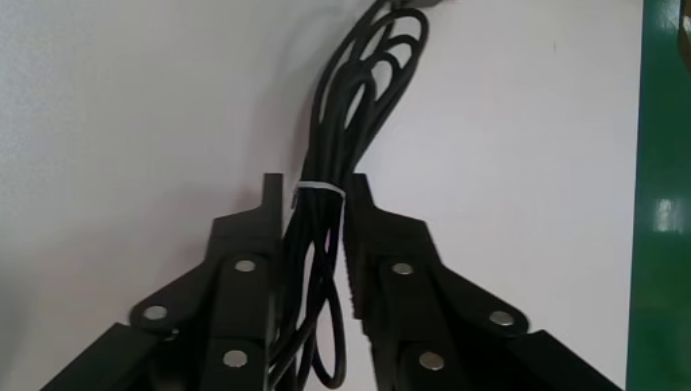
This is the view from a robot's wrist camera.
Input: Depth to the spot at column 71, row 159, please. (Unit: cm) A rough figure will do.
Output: 16 cm.
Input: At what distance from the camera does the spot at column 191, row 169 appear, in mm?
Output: 180 mm.
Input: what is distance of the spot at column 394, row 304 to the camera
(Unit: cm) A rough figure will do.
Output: 10 cm.
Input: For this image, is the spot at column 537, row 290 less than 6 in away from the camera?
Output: No.
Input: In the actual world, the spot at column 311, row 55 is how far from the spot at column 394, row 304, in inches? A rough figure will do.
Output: 5 in.
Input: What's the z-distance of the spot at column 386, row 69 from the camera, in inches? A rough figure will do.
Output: 8 in.
